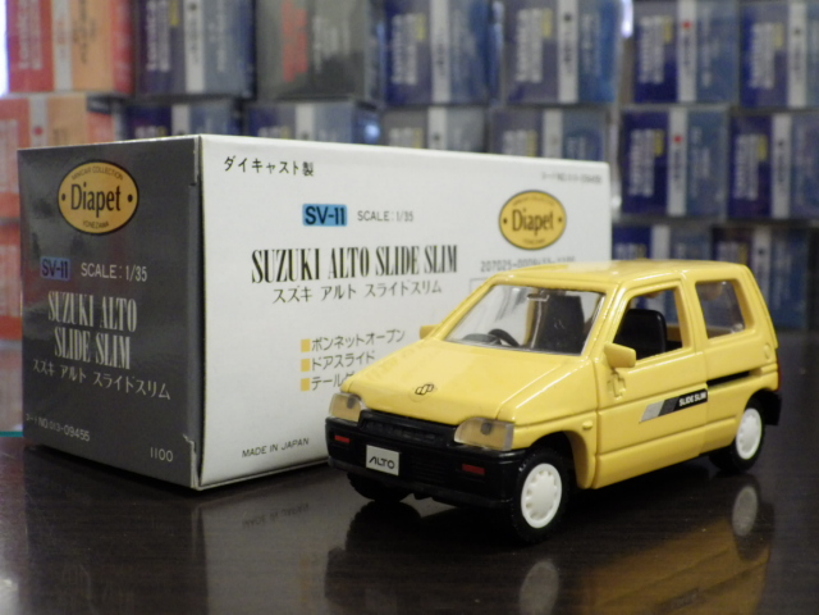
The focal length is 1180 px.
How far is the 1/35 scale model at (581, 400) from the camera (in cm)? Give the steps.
Endpoints: (329, 463), (770, 316)
True size ≈ 8.6 cm
Size in the image = √((770 − 329)² + (463 − 316)²) = 465 px
Distance = focal length × true size ÷ size in the image = 1180 × 8.6 ÷ 465 = 21.8 cm
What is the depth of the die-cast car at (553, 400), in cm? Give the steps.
Endpoints: (330, 463), (771, 317)
True size ≈ 8.6 cm
Size in the image = √((771 − 330)² + (463 − 317)²) = 465 px
Distance = focal length × true size ÷ size in the image = 1180 × 8.6 ÷ 465 = 21.8 cm
